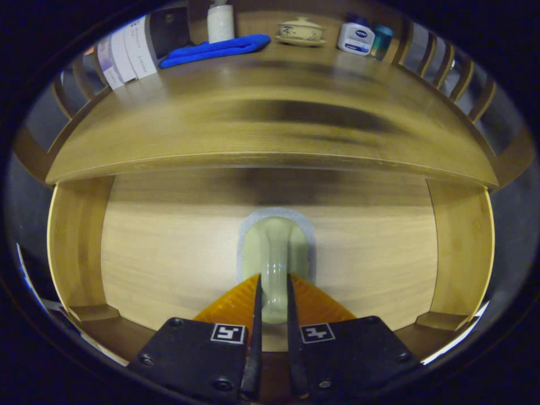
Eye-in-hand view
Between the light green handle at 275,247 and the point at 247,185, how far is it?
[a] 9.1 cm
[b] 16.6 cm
[a] 9.1 cm
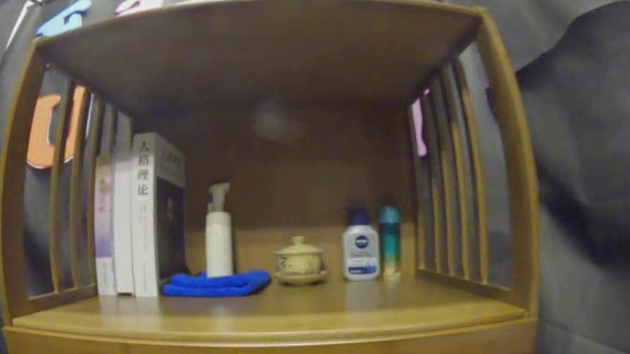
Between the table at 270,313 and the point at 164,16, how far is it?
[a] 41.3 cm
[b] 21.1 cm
[a] 41.3 cm
